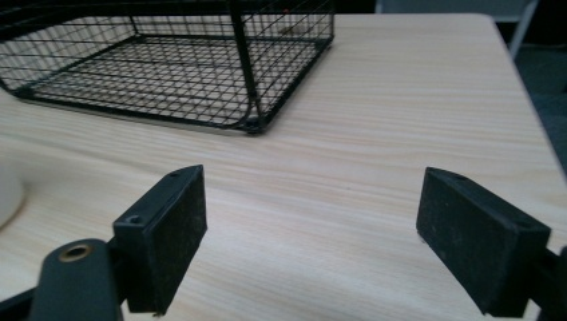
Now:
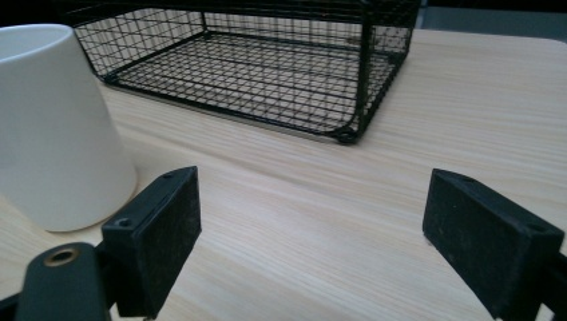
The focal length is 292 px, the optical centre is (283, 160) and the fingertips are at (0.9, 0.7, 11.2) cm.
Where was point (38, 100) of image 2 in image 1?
out of view
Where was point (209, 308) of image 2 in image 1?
out of view
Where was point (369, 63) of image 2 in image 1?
[253, 49]
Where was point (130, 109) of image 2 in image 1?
[39, 121]
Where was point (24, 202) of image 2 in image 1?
out of view
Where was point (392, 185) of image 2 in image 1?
[292, 172]
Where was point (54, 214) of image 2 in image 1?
out of view
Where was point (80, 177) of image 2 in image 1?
out of view
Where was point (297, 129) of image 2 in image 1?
[204, 124]
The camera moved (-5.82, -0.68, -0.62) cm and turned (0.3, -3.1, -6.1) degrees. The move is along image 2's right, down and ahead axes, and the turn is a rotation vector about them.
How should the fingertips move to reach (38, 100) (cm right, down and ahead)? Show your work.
Same point in image 1: out of view, so can't triangulate
Estimated depth ≈ 13.0 cm
Right of the camera = (x − centre x) × depth ÷ focal length = (38 − 283) × 13.0 ÷ 292 = -10.9 cm
Down from the camera = (y − centre y) × depth ÷ focal length = (100 − 160) × 13.0 ÷ 292 = -2.7 cm
From the fingertips = (right, down, depth) − fingertips = (-10.9, -2.7, 13.0) − (0.9, 0.7, 11.2) = (-11.8, -3.4, 1.8) cm
Would closing now pinch that exact spot? no
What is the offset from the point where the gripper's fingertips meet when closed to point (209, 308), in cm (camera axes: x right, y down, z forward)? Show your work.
Same point in image 1: out of view, so can't triangulate
Estimated depth ≈ 13.8 cm
Right of the camera = (x − centre x) × depth ÷ focal length = (209 − 283) × 13.8 ÷ 292 = -3.5 cm
Down from the camera = (y − centre y) × depth ÷ focal length = (308 − 160) × 13.8 ÷ 292 = 7.0 cm
From the fingertips = (right, down, depth) − fingertips = (-3.5, 7.0, 13.8) − (0.9, 0.7, 11.2) = (-4.4, 6.3, 2.6) cm
Would closing now pinch that exact spot? no
